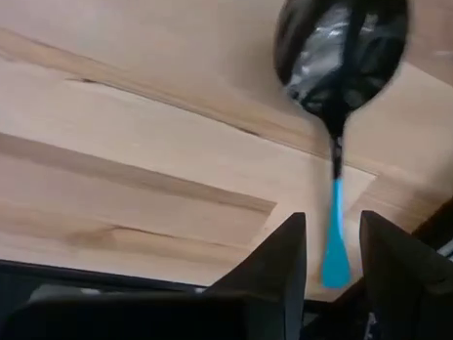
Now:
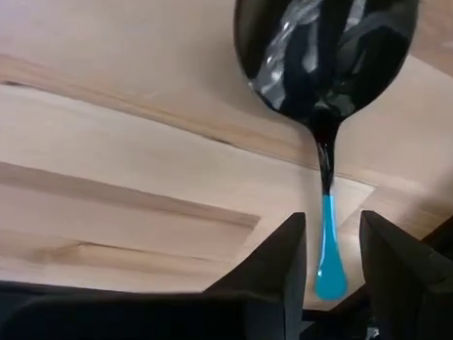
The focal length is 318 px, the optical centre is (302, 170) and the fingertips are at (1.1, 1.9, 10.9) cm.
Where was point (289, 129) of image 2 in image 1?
[306, 122]
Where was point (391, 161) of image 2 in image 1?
[389, 151]
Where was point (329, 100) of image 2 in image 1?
[341, 95]
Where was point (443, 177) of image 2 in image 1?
[435, 167]
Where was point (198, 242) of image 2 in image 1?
[218, 227]
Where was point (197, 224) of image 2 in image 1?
[220, 209]
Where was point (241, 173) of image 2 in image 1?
[263, 161]
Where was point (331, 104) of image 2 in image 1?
[343, 98]
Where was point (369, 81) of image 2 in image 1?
[374, 79]
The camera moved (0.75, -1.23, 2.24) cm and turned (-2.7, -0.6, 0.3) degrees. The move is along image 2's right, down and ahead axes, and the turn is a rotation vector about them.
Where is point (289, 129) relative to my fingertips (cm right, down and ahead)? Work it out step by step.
Same point in image 1: (306, 122)
Lens distortion: small
With the camera's turn undone = (306, 122) rotated by (2.7, 0.6, -0.3) degrees = (309, 107)
Disparity in y = 107 − 129 = -22 px
Pixels from centre = 107 − 170 = -63 px
Depth = (focal length × move down − pixels from centre × move ahead) / disparity = (318 × (-1.23) − (-63) × 2.24) / (-22) = (-391.14 − (-141.12)) / (-22) = -250.02 / (-22) = 11.4 cm
Right of the camera = (x − centre x) × depth / focal length = (289 − 302) × 11.4 / 318 = -0.5 cm
Down from the camera = (y − centre y) × depth / focal length = (129 − 170) × 11.4 / 318 = -1.5 cm
Offset = (right, down, depth) − fingertips = (-0.5, -1.5, 11.4) − (1.1, 1.9, 10.9) = (-1.6, -3.4, 0.5) cm
Between the fingers? no
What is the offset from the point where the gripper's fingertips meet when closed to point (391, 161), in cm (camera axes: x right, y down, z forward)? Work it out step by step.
Same point in image 1: (389, 151)
Lens distortion: small
With the camera's turn undone = (389, 151) rotated by (2.7, 0.6, -0.3) degrees = (393, 135)
Disparity in y = 135 − 161 = -26 px
Pixels from centre = 135 − 170 = -35 px
Depth = (focal length × move down − pixels from centre × move ahead) / disparity = (318 × (-1.23) − (-35) × 2.24) / (-26) = (-391.14 − (-78.4)) / (-26) = -312.74 / (-26) = 12.0 cm
Right of the camera = (x − centre x) × depth / focal length = (391 − 302) × 12.0 / 318 = 3.4 cm
Down from the camera = (y − centre y) × depth / focal length = (161 − 170) × 12.0 / 318 = -0.3 cm
Offset = (right, down, depth) − fingertips = (3.4, -0.3, 12.0) − (1.1, 1.9, 10.9) = (2.3, -2.2, 1.1) cm
Between the fingers? no
